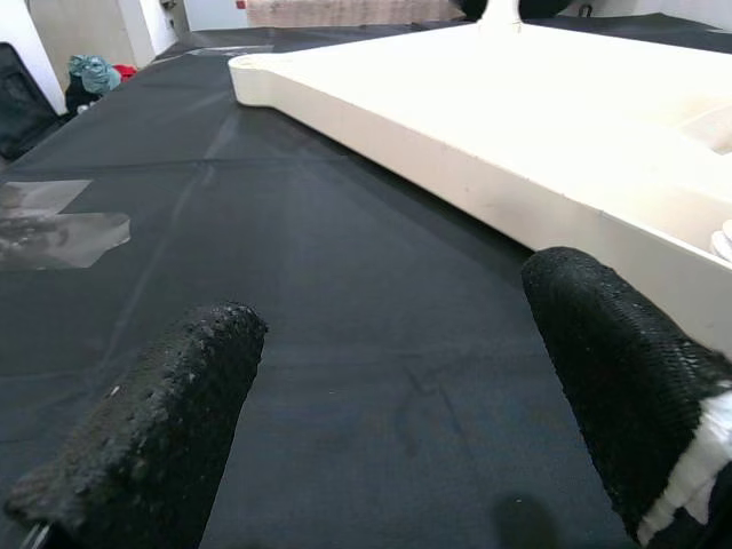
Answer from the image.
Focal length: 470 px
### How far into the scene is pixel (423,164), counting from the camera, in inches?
~10.7 in

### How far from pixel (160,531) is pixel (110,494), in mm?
~12 mm

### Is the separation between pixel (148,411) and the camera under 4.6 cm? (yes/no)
no

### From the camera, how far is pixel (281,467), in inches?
~5.9 in

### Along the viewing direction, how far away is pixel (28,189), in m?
~0.318 m

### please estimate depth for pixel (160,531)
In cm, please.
~6.2 cm

